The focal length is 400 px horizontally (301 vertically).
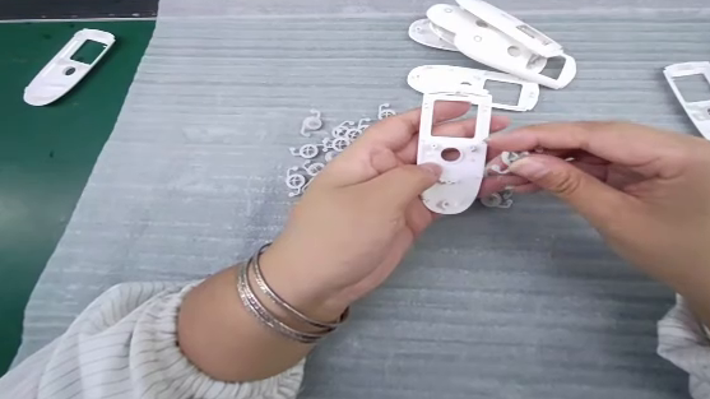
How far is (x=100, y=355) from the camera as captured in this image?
0.20m

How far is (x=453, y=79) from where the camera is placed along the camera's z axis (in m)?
0.27

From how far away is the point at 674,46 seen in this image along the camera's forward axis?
253 mm

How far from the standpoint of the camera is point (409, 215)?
222mm

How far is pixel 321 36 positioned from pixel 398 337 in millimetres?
282

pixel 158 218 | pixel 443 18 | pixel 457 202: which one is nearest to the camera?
pixel 457 202

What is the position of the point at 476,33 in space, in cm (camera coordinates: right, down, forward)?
(8.4, -15.1, 24.3)

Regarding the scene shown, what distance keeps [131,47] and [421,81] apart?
24.7 cm

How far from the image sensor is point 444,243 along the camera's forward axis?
0.865 ft

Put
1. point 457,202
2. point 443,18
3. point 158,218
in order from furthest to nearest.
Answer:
point 158,218
point 443,18
point 457,202

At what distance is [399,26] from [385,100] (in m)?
0.09

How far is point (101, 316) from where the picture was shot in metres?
0.22

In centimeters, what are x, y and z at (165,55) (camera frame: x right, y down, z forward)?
(-15.7, -15.7, 31.6)

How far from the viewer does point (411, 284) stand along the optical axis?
262mm

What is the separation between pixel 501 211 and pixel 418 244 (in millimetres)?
60

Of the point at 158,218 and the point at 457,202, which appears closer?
the point at 457,202

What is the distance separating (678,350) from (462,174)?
0.458 ft

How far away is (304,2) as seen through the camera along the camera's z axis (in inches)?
11.58

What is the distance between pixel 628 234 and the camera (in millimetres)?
159

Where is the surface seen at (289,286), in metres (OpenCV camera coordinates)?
(-0.026, 0.045, 0.186)

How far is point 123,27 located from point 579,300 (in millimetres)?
435

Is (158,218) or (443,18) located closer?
(443,18)
